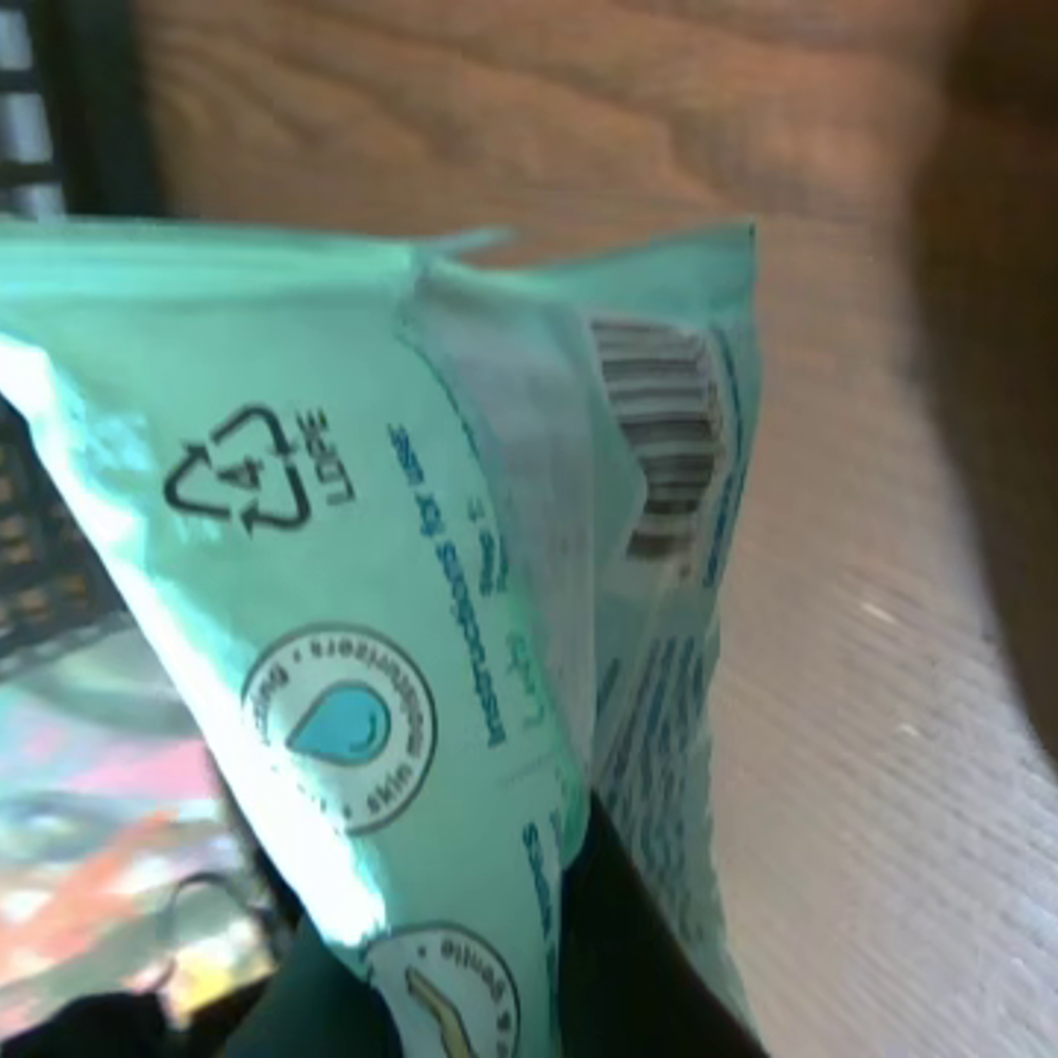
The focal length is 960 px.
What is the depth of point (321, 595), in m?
0.07
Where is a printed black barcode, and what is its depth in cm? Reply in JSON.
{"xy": [653, 357], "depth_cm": 9.2}
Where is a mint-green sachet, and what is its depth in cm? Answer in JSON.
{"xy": [392, 454], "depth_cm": 6.8}
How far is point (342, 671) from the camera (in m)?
0.07
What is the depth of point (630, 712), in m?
0.10
